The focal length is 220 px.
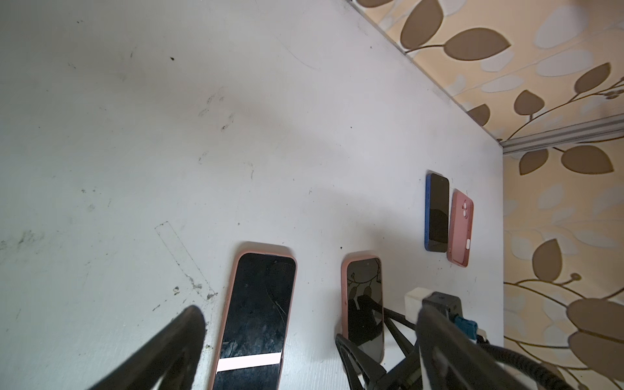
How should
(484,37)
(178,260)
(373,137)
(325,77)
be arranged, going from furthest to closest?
(484,37)
(373,137)
(325,77)
(178,260)

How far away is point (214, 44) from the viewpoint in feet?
0.804

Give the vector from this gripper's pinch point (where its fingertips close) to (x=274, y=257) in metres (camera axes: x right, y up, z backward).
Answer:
(-0.042, -0.016, -0.157)

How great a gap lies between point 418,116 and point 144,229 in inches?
19.08

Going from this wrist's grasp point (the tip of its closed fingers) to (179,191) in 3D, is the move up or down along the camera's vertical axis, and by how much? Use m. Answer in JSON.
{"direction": "up", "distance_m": 0.055}

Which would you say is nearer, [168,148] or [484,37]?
[168,148]

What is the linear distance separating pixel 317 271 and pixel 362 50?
1.144 feet

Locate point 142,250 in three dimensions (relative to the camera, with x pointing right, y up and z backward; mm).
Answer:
(-153, -47, -196)

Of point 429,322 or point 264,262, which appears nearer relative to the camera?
point 429,322

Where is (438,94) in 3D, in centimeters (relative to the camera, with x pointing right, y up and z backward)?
(29.2, 21.8, -49.9)

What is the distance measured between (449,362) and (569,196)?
840mm

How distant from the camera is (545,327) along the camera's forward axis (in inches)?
22.37

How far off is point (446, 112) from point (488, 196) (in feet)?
0.870

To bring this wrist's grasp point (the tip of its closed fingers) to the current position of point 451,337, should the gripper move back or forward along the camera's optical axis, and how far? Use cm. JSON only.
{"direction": "back", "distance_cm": 2.1}

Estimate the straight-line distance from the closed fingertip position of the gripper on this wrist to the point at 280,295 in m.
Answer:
0.171

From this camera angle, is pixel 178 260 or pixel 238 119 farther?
pixel 238 119

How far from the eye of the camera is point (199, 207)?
8.78 inches

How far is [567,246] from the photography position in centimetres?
57.3

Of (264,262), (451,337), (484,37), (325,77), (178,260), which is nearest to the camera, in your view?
(451,337)

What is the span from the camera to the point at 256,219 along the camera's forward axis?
25.3 cm

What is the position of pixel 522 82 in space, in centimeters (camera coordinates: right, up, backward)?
(48.1, 24.1, -49.4)

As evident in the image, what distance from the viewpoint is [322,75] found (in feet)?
1.064

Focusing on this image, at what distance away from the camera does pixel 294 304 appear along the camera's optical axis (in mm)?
270

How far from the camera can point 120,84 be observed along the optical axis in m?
0.198

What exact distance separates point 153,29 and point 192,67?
0.141 ft

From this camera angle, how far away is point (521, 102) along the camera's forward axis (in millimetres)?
547

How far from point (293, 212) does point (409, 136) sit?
0.951 ft
